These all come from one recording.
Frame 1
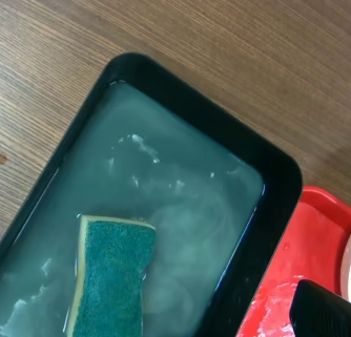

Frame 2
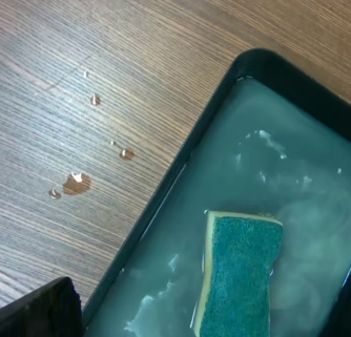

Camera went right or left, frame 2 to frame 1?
right

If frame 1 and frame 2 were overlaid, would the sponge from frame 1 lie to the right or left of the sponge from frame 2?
left

